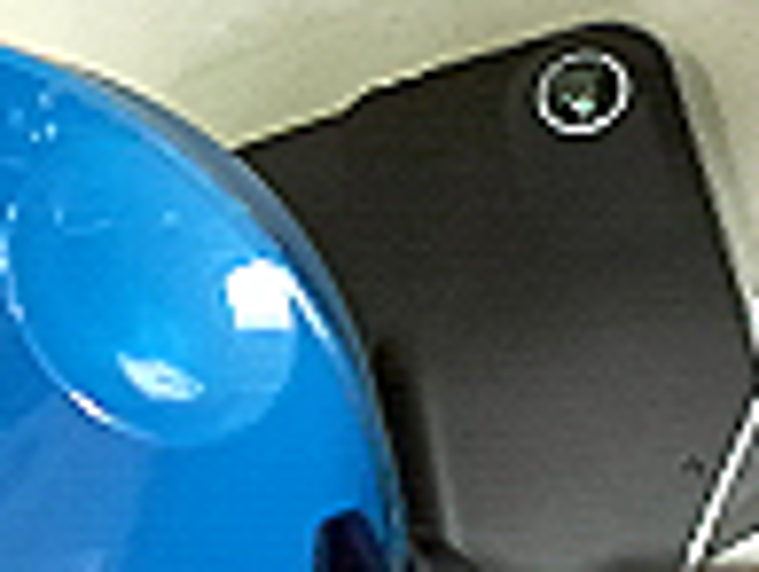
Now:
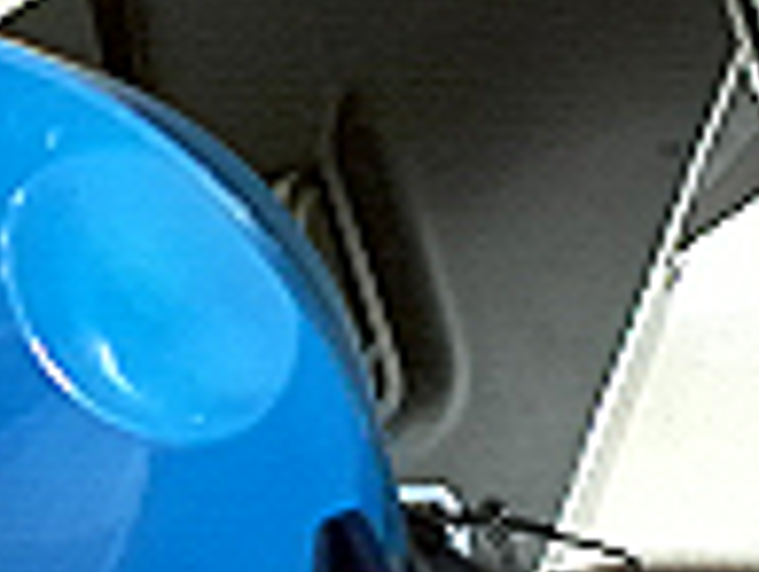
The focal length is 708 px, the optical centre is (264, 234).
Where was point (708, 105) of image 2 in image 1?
[731, 436]
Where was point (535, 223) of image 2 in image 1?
[556, 517]
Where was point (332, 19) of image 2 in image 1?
[376, 276]
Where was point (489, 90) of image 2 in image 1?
[519, 373]
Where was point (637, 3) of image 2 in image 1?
[666, 322]
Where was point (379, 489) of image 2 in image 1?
on the gripper
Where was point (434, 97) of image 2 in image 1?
[465, 370]
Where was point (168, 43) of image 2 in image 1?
hidden
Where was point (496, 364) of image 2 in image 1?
out of view
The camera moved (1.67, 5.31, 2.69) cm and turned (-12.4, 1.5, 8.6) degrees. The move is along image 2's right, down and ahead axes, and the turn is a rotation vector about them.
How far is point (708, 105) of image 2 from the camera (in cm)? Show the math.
Match in image 1: (731, 436)
Lens distortion: small
Corrected for the turn = (731, 436) rotated by (12.4, -1.5, -8.6) degrees = (706, 209)
Disparity in y = 209 - 105 = 104 px
Pixels from centre = 209 - 234 = -25 px
Depth = (focal length × move down - pixels from centre × move ahead) / disparity = (708 × 5.31 - (-25) × 2.69) / 104 = (3759.48 - (-67.25)) / 104 = 3826.73 / 104 = 36.8 cm
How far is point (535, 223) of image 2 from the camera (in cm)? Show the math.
Match in image 1: (556, 517)
Lens distortion: small
Corrected for the turn = (556, 517) rotated by (12.4, -1.5, -8.6) degrees = (545, 308)
Disparity in y = 308 - 223 = 85 px
Pixels from centre = 308 - 234 = 74 px
Depth = (focal length × move down - pixels from centre × move ahead) / disparity = (708 × 5.31 - 74 × 2.69) / 85 = (3759.48 - 199.06) / 85 = 3560.42 / 85 = 41.9 cm
